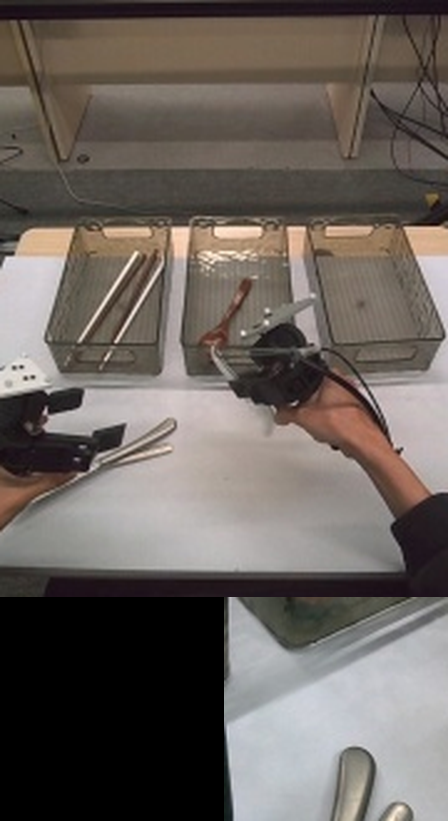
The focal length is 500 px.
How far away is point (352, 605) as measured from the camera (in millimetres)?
292

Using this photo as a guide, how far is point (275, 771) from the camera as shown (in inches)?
9.62

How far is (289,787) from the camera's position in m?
0.240

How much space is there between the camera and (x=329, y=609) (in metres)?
0.282

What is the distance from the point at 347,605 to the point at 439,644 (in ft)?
0.216

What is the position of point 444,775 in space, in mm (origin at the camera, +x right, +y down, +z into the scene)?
(56, 35, 255)

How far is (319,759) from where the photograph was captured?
251 mm

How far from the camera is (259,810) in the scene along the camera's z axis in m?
0.231

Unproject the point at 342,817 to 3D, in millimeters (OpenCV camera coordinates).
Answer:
(4, 49, 228)

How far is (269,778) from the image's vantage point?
0.242 m

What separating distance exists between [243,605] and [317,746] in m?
0.107

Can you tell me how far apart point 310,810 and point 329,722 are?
0.168ft

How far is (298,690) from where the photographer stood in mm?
276

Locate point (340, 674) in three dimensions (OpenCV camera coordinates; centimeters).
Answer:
(0.3, -2.0, 28.7)

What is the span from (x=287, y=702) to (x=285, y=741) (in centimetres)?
2.5

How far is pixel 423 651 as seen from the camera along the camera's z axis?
0.307 meters
